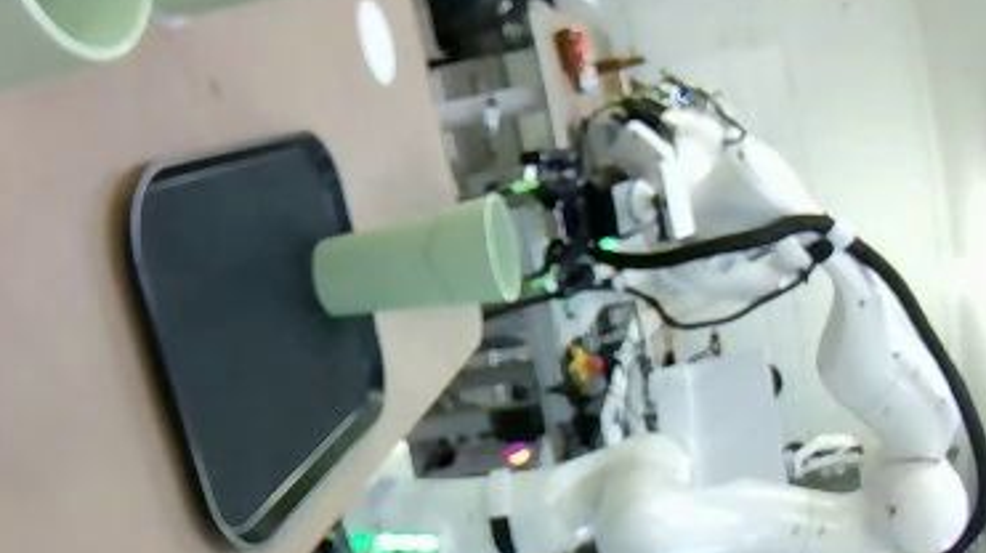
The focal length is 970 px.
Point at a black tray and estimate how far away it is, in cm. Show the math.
Location: (269, 384)
Edge pixels: (220, 155), (300, 499)
Size in the image = √((300 - 220)² + (499 - 155)²) = 353 px
Actual size ≈ 26.1 cm
Distance from the camera = focal length · actual size / size in the image = 970 · 26.1 / 353 = 71.7 cm
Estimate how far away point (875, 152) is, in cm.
492.5
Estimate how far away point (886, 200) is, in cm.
498.0
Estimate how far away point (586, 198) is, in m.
0.960
